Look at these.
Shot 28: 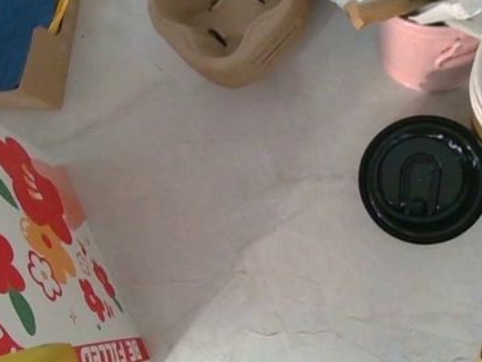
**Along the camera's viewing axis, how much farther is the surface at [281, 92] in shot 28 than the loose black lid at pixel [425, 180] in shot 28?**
Something like 7.4 cm.

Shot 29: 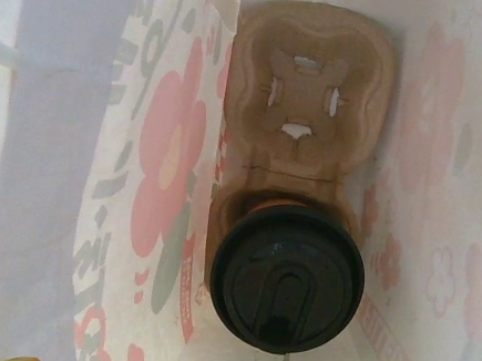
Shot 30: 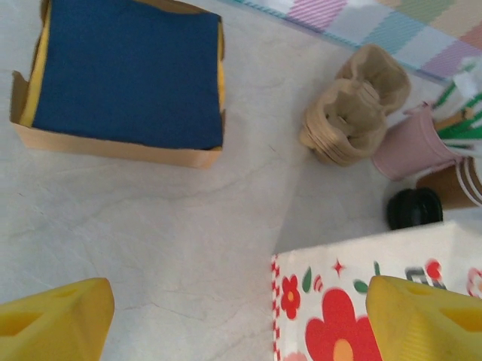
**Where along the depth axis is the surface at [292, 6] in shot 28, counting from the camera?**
That's 35.8 cm.

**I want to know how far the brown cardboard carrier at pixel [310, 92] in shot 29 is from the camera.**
Around 32.5 cm.

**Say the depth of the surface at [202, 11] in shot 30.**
Estimated at 39.6 cm.

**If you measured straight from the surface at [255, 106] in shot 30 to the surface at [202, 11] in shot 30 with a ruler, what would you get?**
I get 14.8 cm.

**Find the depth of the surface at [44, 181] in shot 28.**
I'd say 40.6 cm.

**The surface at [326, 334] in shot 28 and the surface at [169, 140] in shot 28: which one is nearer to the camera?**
The closer one is the surface at [326, 334] in shot 28.

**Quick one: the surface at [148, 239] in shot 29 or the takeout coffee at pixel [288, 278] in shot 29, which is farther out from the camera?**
Probably the takeout coffee at pixel [288, 278] in shot 29.

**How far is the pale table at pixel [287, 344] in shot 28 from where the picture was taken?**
Roughly 39.9 cm.

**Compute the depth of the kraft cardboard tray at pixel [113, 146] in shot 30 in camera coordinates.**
Approximately 31.4 cm.

